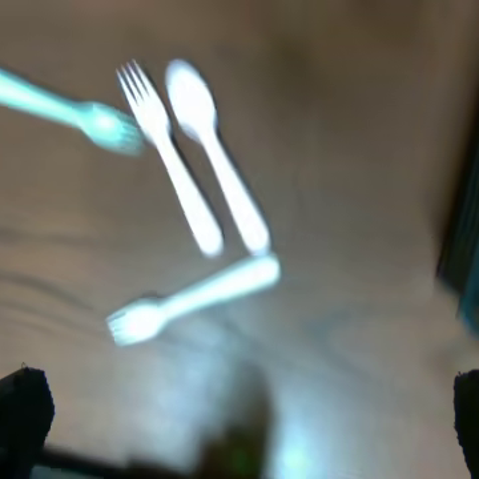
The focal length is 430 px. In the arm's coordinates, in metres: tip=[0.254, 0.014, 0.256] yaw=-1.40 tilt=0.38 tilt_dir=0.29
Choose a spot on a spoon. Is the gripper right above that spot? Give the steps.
Spoon: pixel (217, 152)
Spot straight below the gripper: (258, 255)
Error right in the image ≈ -0.036 m
Error up in the image ≈ 0.086 m
Image right, in the arm's axes = (cos(yaw), sin(yaw)) = (cos(-1.40), sin(-1.40)) = (0.170, -0.985)
Image up, in the arm's axes = (-sin(yaw), cos(yaw)) = (0.985, 0.170)
Move = error right × image right + error up × image up = -0.036 × (0.170, -0.985) + 0.086 × (0.985, 0.170) = (0.079, 0.050) m
Goal = tip + move = (0.254, 0.014) + (0.079, 0.050) = (0.333, 0.064) m
Length of the move = √(0.079² + 0.050²) = 0.093 m
Lined up (within 0.02 m)? 0.093 ≥ 0.02, so no
